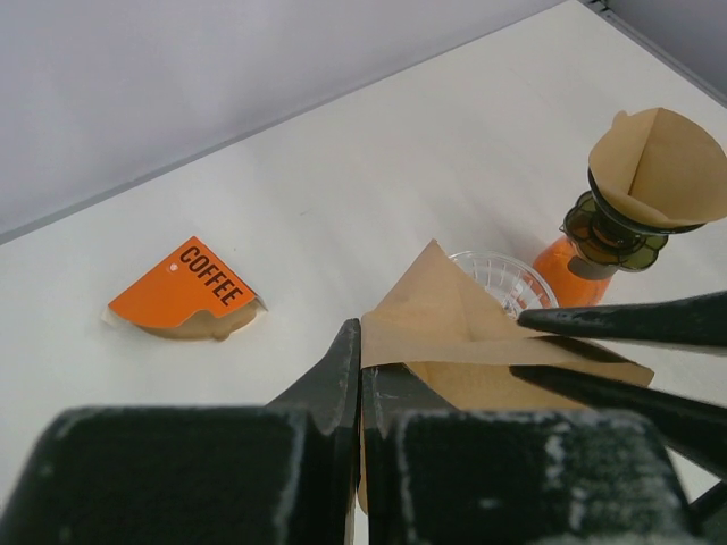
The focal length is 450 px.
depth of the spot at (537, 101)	70.5 cm.
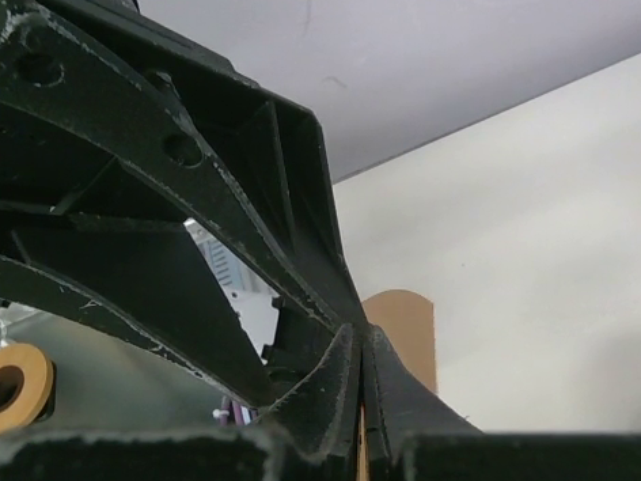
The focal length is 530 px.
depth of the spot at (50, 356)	70.5 cm.
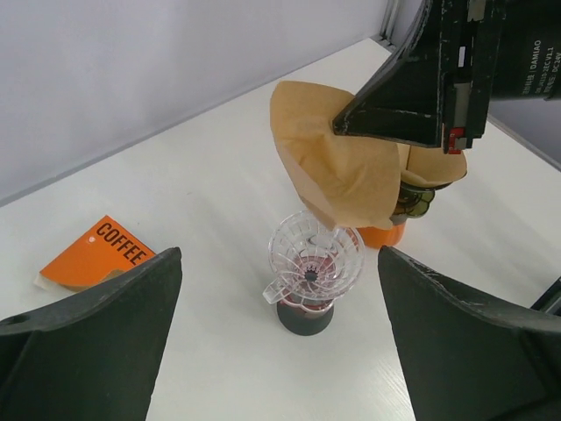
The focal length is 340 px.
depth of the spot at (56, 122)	61.0 cm.
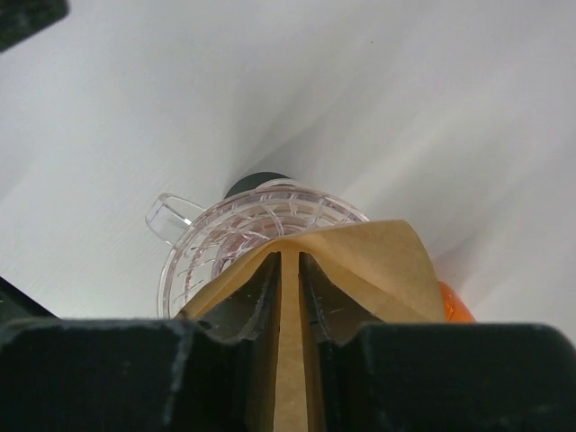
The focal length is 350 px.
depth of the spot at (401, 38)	32.8 cm.
